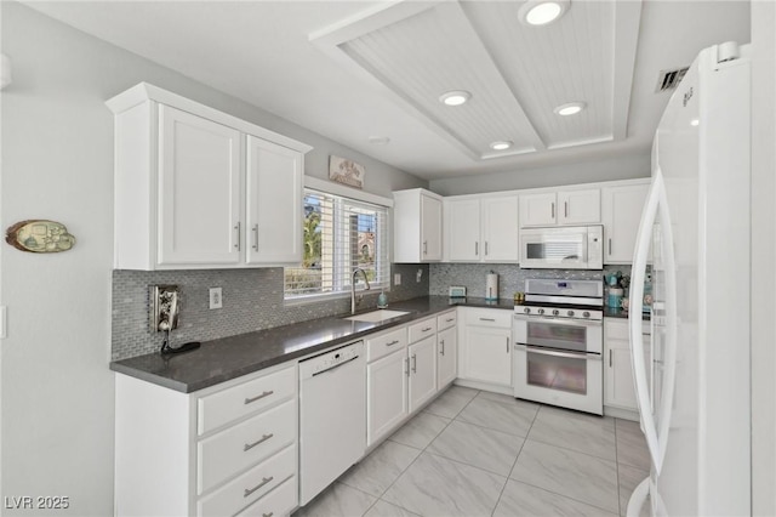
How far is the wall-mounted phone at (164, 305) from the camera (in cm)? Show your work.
Edge pixels: (163, 284), (163, 331)
Actual size parallel to the image plane: about 24.4 cm
Apparent size = 331 - 284 = 47 px
Focal length: about 370 px
Depth = focal length * actual size / apparent size = 370 * 24.4 / 47 = 192.1 cm
